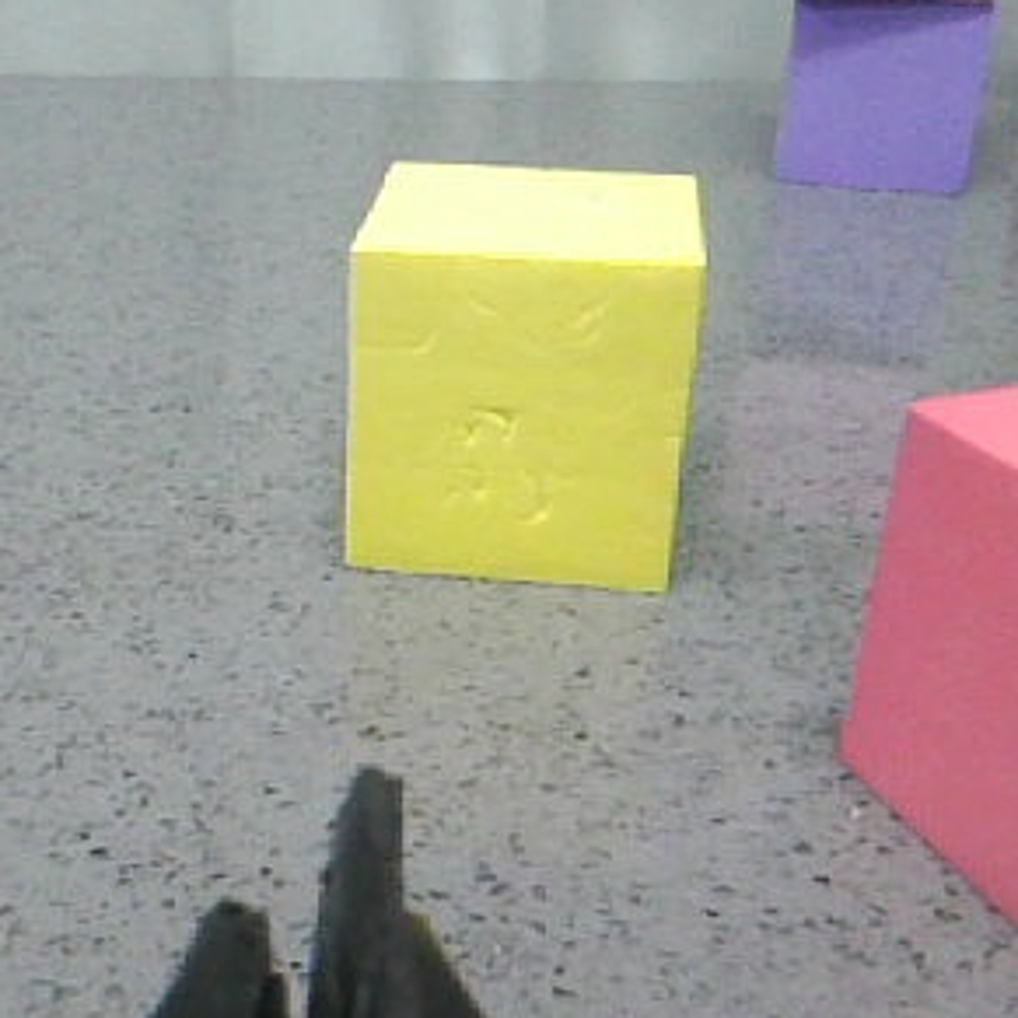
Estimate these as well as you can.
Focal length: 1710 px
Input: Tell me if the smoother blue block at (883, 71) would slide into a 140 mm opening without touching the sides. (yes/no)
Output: Yes.
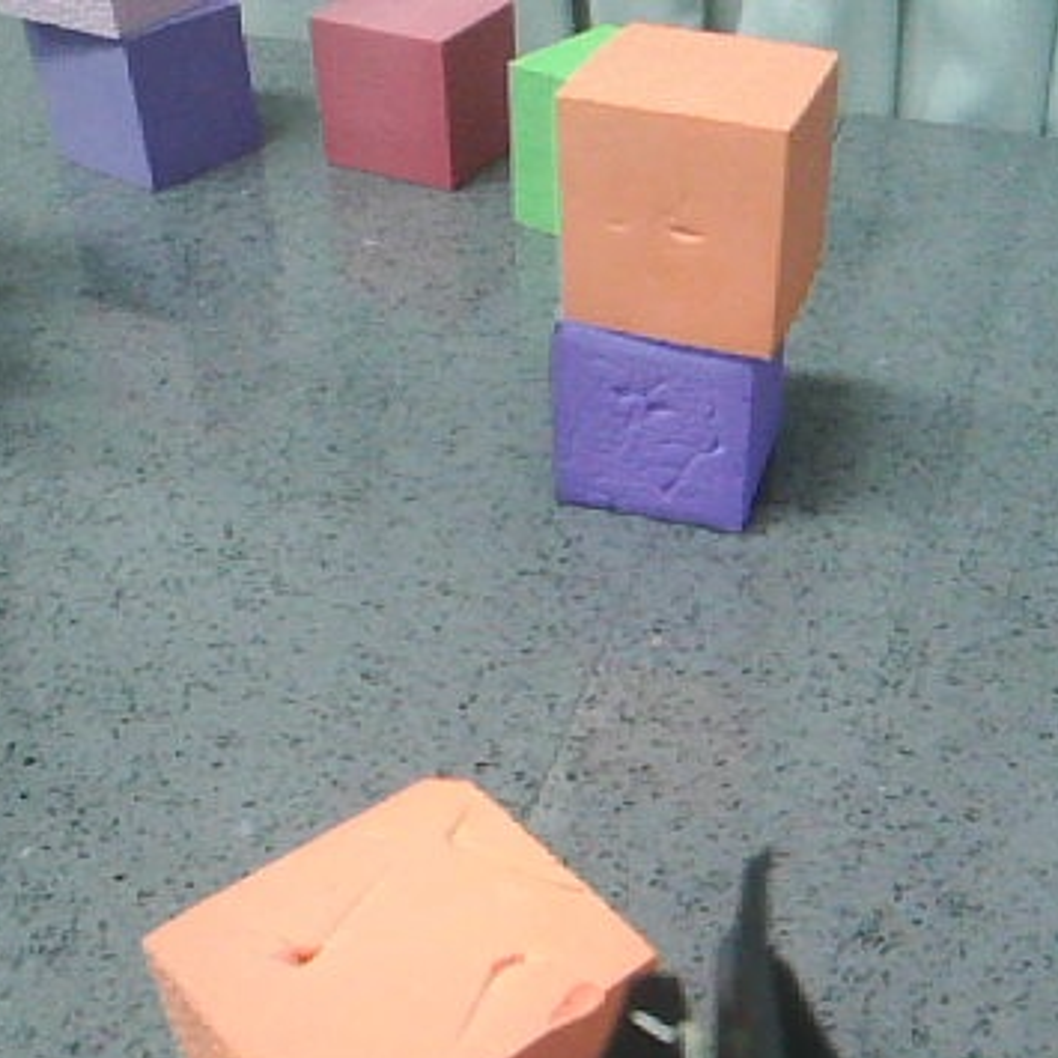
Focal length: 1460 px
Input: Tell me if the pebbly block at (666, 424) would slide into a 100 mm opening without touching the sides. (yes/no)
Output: Yes.
